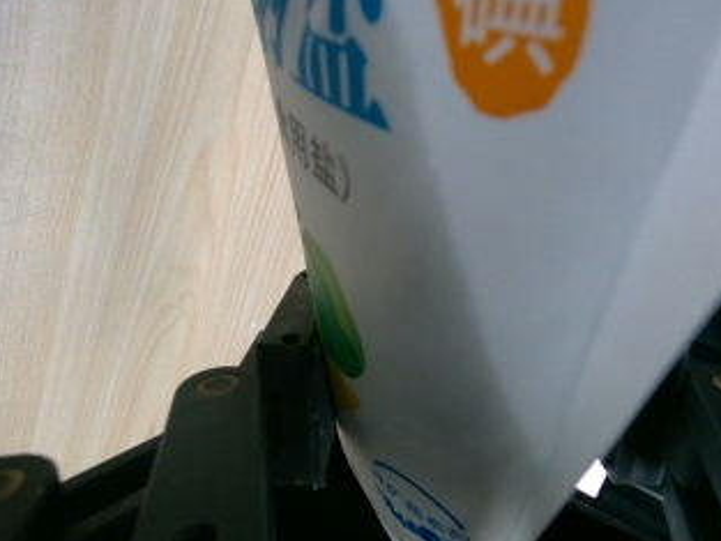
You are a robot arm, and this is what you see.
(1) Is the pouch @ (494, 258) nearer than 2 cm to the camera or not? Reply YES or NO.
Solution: NO
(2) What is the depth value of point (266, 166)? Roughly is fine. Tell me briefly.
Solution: The distance between the lens and point (266, 166) is 27 cm.
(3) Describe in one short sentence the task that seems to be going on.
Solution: A gripper seems to be picking up or holding a packet of salt.
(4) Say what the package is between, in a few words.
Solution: Between the gripper's jaws
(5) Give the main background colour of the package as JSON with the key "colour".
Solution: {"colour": "white"}
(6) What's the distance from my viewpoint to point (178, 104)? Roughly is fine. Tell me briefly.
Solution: Relative to the camera, point (178, 104) sits at a depth of 20 cm.
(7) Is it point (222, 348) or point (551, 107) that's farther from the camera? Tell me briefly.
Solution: Of the pair point (222, 348) and point (551, 107), the one farther out is point (222, 348).
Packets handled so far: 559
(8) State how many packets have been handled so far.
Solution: 559 packets
